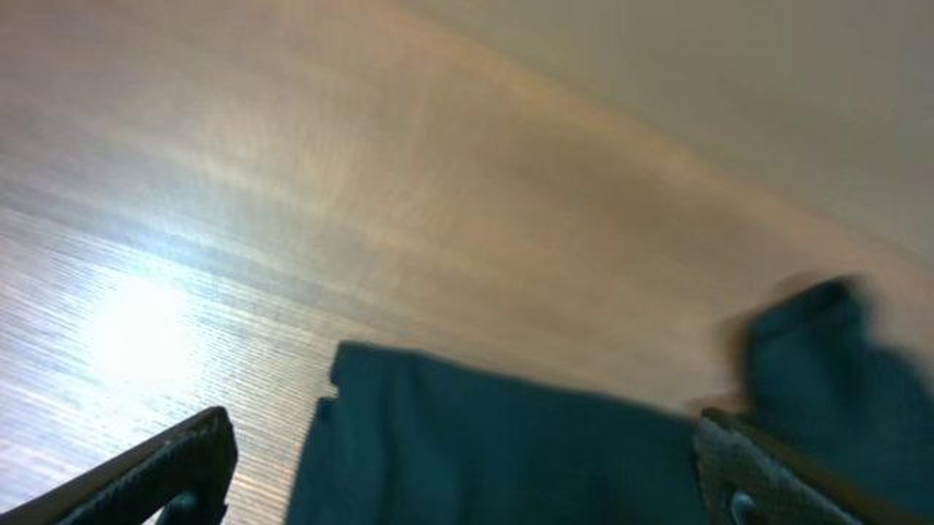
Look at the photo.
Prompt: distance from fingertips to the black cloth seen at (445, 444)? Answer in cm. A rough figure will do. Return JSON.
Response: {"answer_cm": 19}

